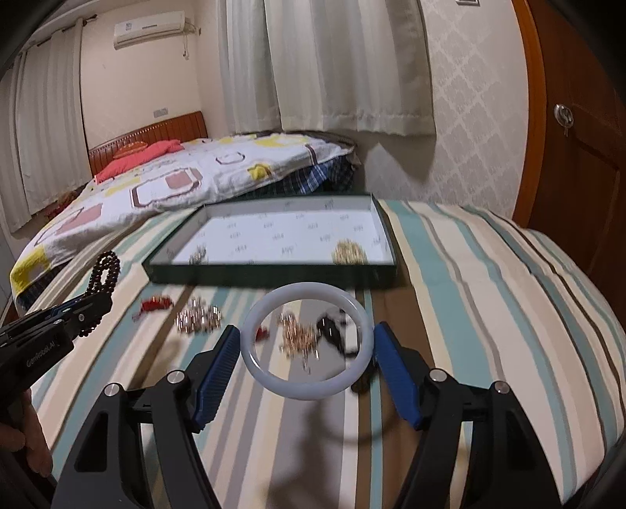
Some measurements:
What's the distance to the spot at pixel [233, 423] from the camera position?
Roughly 14.9 centimeters.
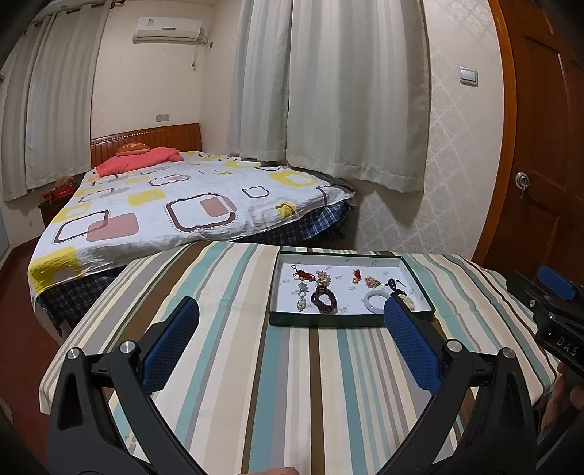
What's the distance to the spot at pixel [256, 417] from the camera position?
Roughly 22.2 centimeters.
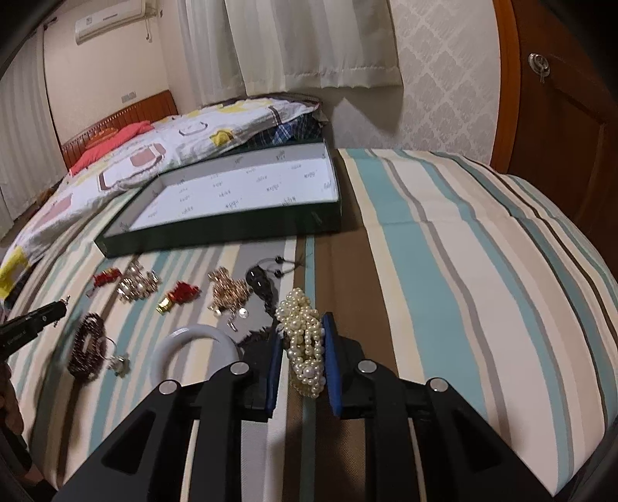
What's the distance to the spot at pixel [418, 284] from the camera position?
Roughly 17.0 centimeters.
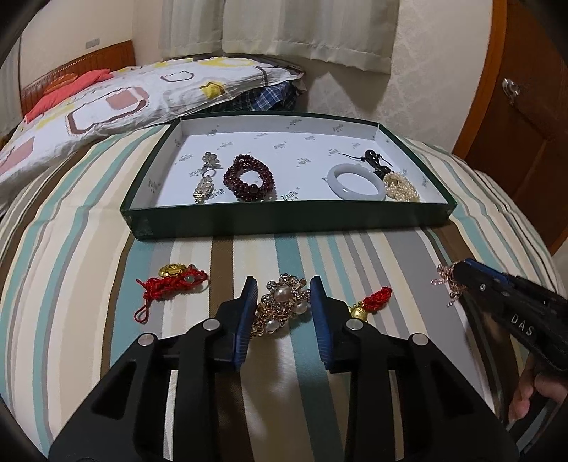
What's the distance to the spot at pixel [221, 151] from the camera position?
Roughly 26.4 centimeters.
